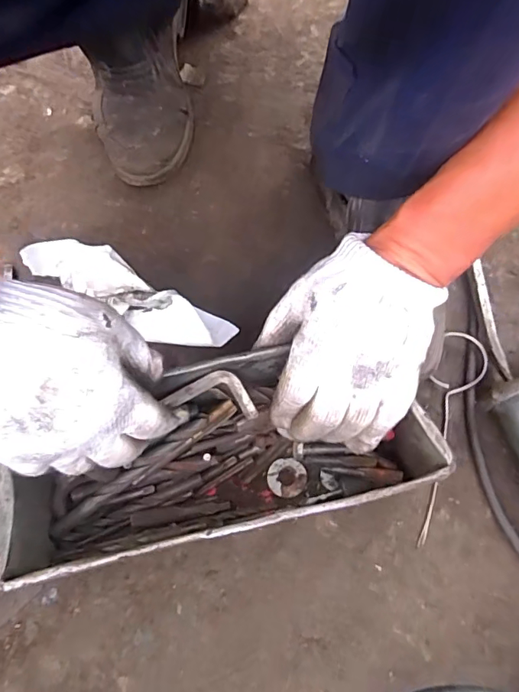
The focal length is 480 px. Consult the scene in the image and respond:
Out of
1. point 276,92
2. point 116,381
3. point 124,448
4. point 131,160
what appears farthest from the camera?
point 276,92

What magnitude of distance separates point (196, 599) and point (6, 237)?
39.8 centimetres

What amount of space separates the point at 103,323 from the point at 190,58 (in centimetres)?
46.3

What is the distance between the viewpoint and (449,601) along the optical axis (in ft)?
1.249

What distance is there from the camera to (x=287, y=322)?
35.4cm

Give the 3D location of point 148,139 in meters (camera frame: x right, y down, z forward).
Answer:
(-0.114, -0.212, 0.505)

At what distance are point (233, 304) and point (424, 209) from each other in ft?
0.754

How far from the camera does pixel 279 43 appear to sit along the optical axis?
610mm

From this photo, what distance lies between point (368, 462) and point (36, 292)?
27.6cm

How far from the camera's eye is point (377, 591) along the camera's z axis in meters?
0.381

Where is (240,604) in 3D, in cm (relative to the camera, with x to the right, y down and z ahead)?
(-1.5, 21.0, 38.2)

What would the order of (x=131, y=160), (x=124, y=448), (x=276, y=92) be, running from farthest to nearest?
(x=276, y=92) > (x=131, y=160) > (x=124, y=448)

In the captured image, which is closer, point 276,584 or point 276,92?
point 276,584

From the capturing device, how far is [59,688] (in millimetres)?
358

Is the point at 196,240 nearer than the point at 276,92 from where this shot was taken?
Yes

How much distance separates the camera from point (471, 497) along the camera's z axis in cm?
41.4

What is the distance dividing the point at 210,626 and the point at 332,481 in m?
0.151

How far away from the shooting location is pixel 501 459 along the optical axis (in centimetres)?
42.5

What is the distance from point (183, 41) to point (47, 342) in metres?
0.486

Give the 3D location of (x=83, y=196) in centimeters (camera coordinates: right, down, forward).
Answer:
(-18.9, -16.0, 52.6)

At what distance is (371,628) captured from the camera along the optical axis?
37.1 cm

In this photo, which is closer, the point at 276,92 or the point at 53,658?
the point at 53,658

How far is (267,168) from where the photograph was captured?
1.773 ft
